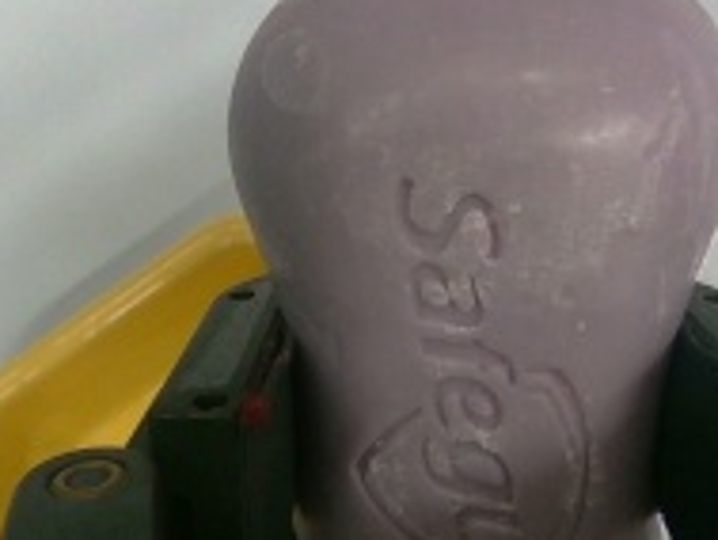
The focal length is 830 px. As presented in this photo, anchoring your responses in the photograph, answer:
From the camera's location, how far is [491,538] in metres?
0.072

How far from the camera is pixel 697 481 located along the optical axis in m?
0.077

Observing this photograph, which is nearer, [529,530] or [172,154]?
[529,530]

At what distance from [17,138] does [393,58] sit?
0.152 m

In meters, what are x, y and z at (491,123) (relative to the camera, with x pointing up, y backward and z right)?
(0.012, -0.066, 0.011)

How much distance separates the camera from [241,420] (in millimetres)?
69

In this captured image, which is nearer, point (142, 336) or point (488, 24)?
point (488, 24)

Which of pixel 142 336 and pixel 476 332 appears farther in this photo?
pixel 142 336

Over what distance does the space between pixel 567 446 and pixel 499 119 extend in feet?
0.095

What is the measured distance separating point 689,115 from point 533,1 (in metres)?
0.017

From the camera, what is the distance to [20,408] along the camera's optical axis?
6.55 inches

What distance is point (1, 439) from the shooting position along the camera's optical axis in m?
0.168

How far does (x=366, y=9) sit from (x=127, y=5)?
139mm

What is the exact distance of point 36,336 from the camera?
0.195 m

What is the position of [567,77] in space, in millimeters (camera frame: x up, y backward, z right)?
(16, -67, 17)

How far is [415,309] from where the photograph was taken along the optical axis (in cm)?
6.9

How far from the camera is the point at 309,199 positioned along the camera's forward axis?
0.069 meters
